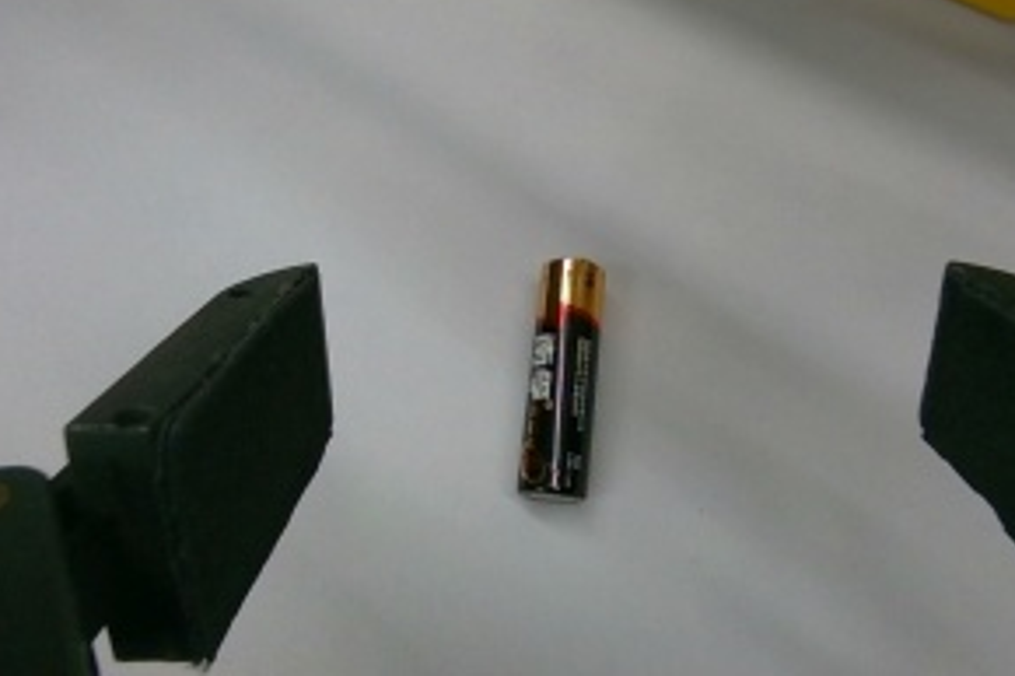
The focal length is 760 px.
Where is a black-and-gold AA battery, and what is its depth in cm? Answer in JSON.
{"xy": [572, 288], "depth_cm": 16.0}
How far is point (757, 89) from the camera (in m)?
0.190
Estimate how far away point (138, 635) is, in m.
0.066
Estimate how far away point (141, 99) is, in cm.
20.0
